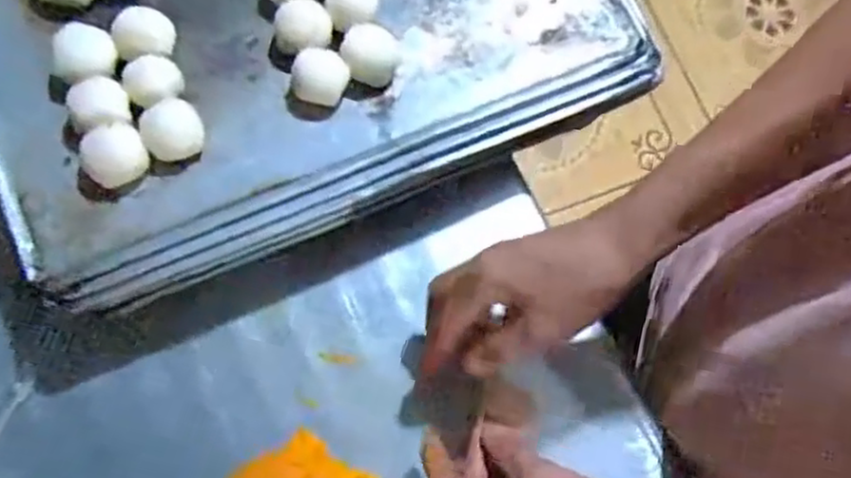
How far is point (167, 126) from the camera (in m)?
0.46
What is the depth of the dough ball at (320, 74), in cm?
49.4
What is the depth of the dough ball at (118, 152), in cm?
46.3
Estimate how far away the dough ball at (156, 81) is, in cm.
48.7
